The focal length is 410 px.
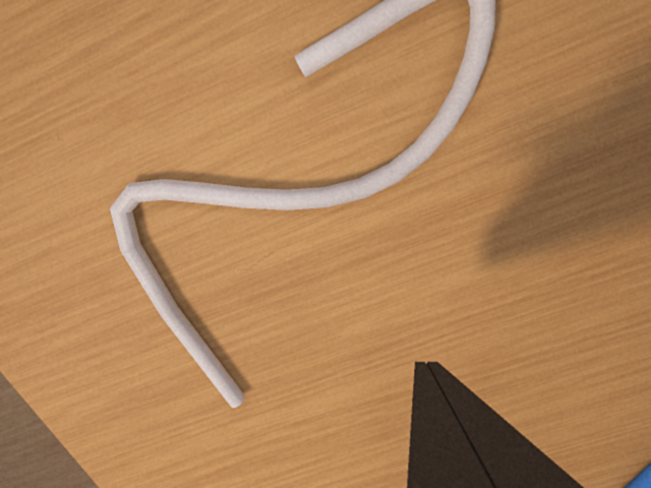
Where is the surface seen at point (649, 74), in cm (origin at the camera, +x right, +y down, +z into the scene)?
(10.0, -5.2, 12.7)

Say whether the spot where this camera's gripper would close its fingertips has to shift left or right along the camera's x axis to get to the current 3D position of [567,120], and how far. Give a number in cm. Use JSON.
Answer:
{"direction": "right", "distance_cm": 5.0}

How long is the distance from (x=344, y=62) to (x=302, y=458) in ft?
0.533

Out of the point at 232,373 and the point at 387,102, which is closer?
the point at 387,102

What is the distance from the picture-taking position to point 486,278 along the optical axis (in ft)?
0.498

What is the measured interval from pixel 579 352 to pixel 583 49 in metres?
0.111

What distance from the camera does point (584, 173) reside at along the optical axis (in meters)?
0.138

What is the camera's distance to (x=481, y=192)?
0.460 feet

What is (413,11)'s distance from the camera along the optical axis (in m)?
0.117

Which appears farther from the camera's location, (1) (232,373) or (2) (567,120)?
(1) (232,373)

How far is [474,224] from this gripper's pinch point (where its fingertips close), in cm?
5.9

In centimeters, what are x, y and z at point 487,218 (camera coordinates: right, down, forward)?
(5.7, -0.9, 14.3)

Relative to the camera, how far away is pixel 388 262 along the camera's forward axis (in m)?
0.150

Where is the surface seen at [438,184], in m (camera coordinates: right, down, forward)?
(0.038, -0.020, 0.139)

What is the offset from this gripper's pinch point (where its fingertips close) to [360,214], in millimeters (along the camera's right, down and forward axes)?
(-15, -48, 28)

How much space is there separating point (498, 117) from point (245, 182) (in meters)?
0.085

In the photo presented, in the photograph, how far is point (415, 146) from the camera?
0.424ft

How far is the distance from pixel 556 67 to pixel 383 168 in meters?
0.060

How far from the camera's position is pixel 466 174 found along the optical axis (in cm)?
13.8

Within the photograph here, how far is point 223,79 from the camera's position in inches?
5.03

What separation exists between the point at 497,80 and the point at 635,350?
121 mm

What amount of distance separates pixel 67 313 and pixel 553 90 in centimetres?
18.8

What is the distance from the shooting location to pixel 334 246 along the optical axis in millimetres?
147
